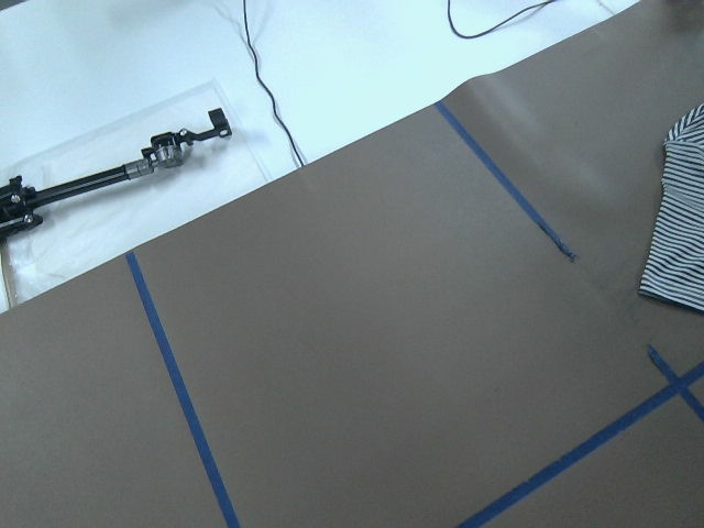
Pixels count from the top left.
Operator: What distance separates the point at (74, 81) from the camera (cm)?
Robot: 84.4
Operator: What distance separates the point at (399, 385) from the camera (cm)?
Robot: 48.4
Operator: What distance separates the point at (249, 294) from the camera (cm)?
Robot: 53.7
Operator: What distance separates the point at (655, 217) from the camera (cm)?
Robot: 54.3
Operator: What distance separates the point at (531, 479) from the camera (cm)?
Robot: 44.0
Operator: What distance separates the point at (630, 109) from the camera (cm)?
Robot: 61.1
